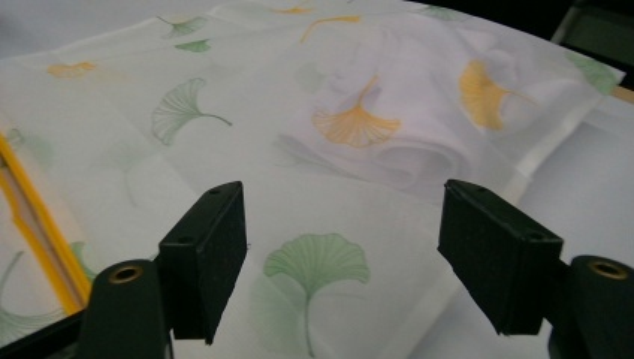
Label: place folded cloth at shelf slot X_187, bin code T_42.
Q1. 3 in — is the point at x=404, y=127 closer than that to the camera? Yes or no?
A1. No.

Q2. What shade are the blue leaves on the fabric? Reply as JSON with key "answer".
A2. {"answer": "The leaves aren't blue; they are green and yellow-orange."}

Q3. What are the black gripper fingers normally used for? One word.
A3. Grasping

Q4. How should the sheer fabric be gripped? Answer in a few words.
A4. Gently, to avoid snagging it

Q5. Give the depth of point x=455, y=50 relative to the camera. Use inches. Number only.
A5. 9.4

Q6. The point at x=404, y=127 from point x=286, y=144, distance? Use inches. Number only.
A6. 3.0

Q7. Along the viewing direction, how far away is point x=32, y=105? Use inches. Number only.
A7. 9.9

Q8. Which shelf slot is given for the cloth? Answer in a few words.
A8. Shelf slot X_187

